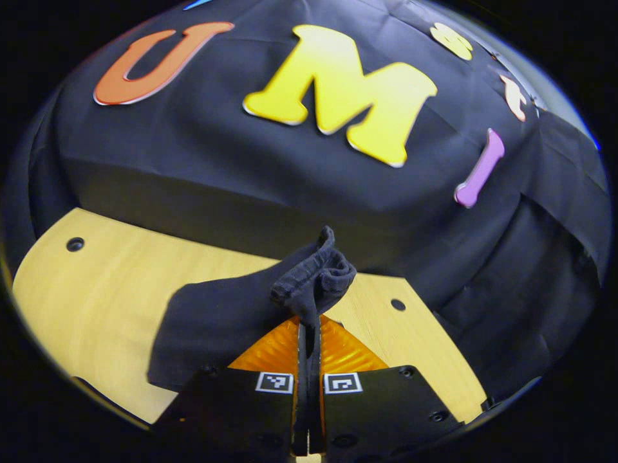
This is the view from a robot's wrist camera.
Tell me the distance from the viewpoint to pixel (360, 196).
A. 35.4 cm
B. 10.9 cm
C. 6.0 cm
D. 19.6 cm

A. 35.4 cm

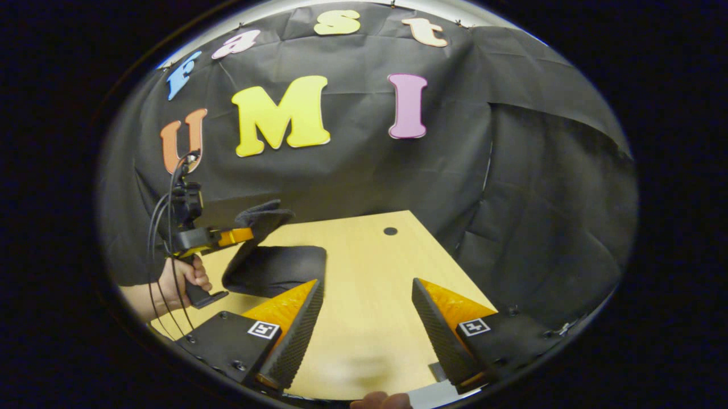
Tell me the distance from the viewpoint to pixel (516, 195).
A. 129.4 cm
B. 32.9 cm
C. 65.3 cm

C. 65.3 cm

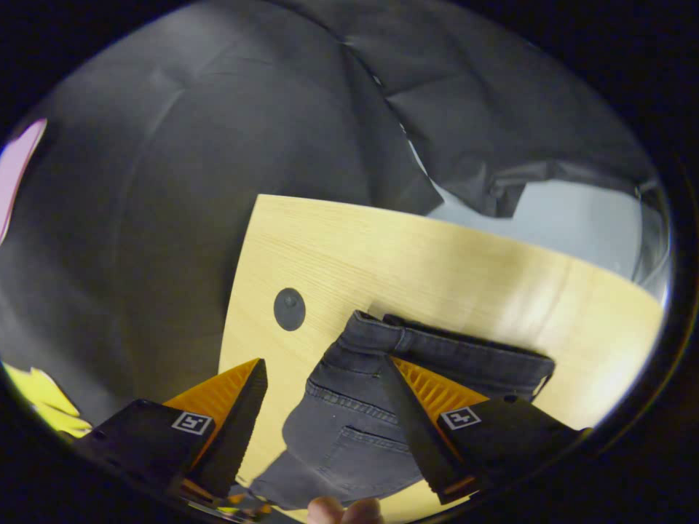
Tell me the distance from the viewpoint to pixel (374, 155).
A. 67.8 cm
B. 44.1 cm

B. 44.1 cm

